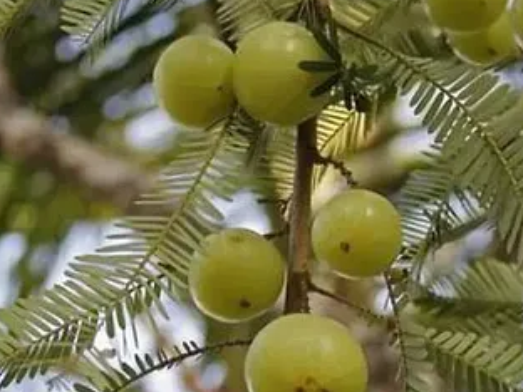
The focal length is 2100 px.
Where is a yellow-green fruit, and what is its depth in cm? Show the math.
Position in the image: (305, 372)
Endpoints: (245, 371), (366, 374)
Apparent size = √((366 - 245)² + (374 - 371)²) = 121 px
True size ≈ 3.1 cm
Distance from the camera = focal length · true size / apparent size = 2100 · 3.1 / 121 = 53.8 cm
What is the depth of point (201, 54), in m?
0.581
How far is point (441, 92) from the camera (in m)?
0.562
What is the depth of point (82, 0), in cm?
66.4
